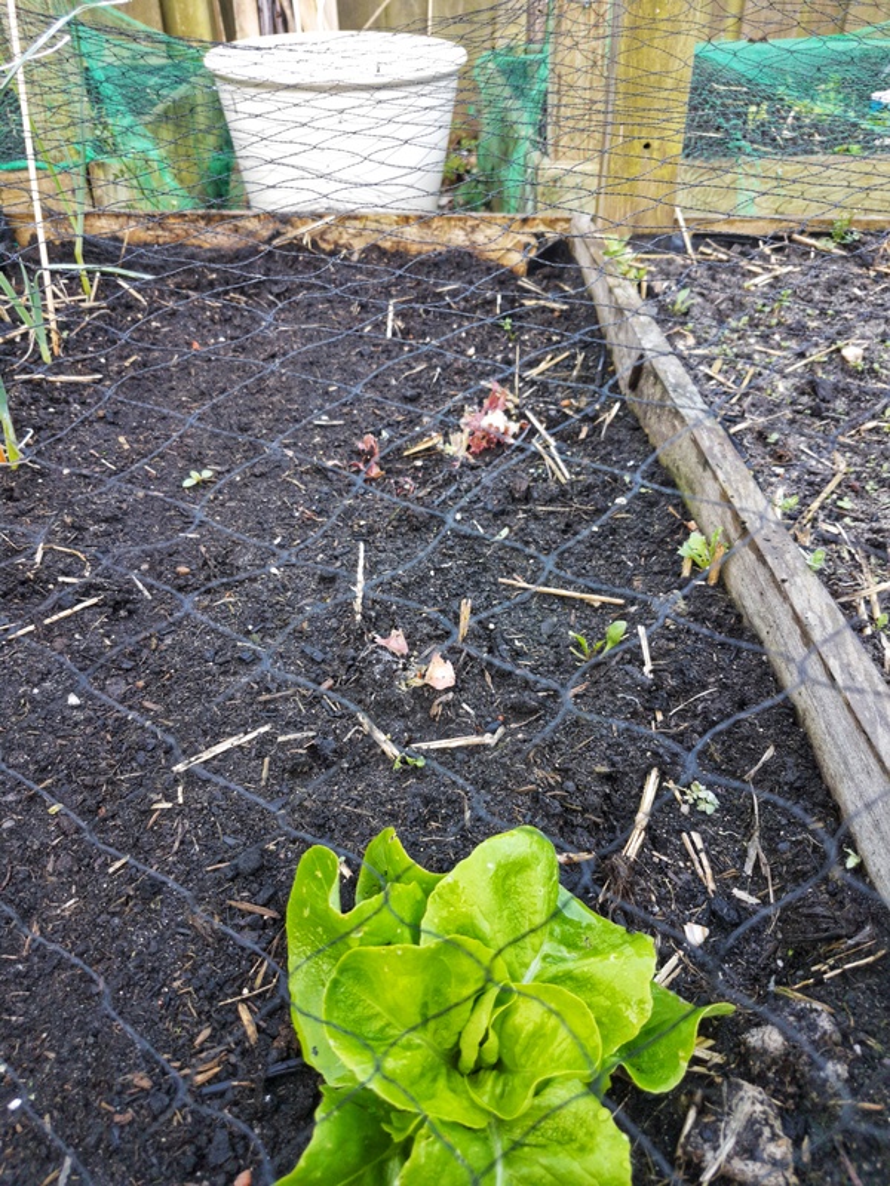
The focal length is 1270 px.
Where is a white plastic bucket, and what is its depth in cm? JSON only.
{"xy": [338, 117], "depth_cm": 179.6}
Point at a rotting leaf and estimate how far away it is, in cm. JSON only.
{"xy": [491, 421], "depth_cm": 136.5}
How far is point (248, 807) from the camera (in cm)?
106.6
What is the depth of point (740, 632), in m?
1.17
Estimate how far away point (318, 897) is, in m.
0.94
